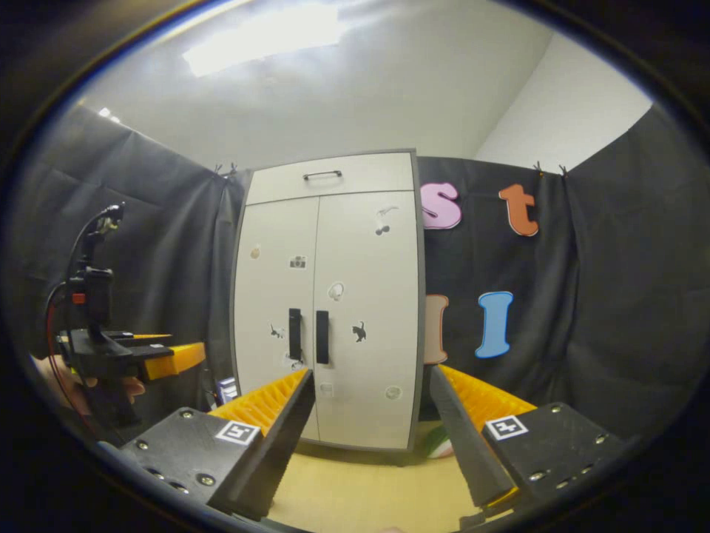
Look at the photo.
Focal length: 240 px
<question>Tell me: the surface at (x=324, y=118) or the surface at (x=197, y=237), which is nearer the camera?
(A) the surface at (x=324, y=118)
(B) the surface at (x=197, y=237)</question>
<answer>(B) the surface at (x=197, y=237)</answer>
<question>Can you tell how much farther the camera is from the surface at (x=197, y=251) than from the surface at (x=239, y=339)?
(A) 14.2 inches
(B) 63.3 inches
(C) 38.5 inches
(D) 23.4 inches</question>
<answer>(A) 14.2 inches</answer>
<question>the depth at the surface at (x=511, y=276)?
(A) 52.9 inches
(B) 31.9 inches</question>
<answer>(B) 31.9 inches</answer>
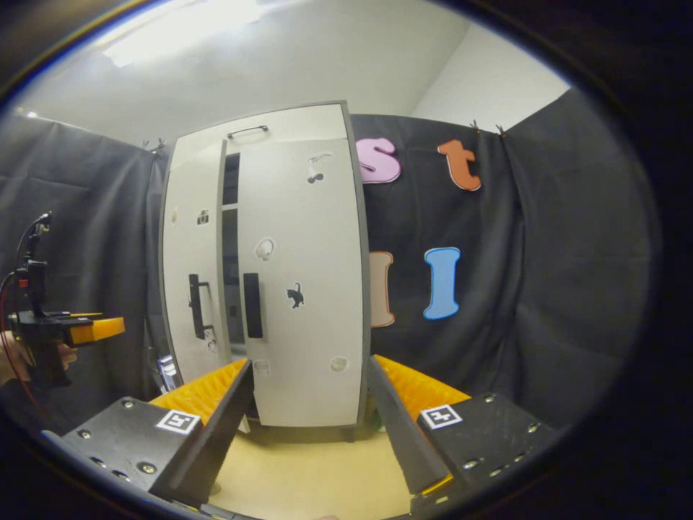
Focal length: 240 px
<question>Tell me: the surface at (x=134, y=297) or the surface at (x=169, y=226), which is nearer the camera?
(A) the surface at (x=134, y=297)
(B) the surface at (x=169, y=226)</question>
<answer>(B) the surface at (x=169, y=226)</answer>
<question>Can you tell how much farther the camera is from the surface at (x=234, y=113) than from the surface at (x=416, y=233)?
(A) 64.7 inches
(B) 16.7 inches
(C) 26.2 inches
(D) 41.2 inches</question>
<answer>(C) 26.2 inches</answer>
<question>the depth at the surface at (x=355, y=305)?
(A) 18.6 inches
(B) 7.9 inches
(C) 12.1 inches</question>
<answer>(A) 18.6 inches</answer>
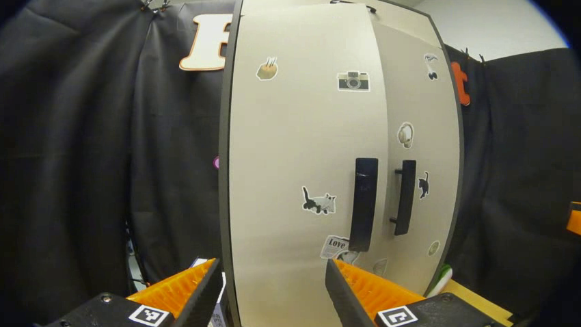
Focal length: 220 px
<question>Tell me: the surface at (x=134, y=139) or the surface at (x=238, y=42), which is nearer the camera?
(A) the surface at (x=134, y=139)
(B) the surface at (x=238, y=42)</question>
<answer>(B) the surface at (x=238, y=42)</answer>
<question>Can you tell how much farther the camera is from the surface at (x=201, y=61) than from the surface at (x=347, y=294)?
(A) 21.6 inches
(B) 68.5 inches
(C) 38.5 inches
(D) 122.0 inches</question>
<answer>(A) 21.6 inches</answer>
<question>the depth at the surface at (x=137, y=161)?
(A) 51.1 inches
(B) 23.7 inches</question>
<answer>(B) 23.7 inches</answer>
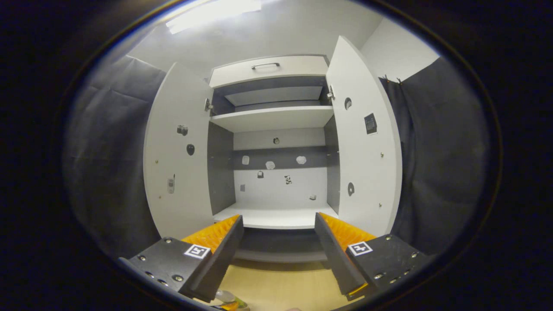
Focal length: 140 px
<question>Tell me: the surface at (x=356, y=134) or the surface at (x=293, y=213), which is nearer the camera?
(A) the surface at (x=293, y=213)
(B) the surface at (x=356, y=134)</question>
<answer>(B) the surface at (x=356, y=134)</answer>
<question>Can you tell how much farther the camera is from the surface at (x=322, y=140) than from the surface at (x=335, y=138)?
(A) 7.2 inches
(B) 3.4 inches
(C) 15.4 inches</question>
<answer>(A) 7.2 inches</answer>
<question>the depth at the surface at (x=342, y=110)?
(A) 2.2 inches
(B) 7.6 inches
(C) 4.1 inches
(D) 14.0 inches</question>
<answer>(D) 14.0 inches</answer>
